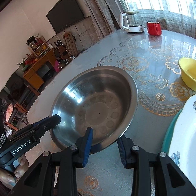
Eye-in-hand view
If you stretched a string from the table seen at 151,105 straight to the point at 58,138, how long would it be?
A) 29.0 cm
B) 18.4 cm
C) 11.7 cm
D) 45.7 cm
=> B
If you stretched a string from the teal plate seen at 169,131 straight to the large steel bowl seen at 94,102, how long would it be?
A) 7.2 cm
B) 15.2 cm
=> B
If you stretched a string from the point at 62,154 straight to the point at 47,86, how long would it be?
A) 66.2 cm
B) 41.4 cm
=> B
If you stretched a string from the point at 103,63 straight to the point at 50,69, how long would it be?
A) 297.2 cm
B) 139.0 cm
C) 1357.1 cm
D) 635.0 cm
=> A
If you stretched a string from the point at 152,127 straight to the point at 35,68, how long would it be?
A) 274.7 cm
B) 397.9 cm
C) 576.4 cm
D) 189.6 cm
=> A
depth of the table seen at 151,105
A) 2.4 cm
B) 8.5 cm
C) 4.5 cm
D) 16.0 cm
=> D
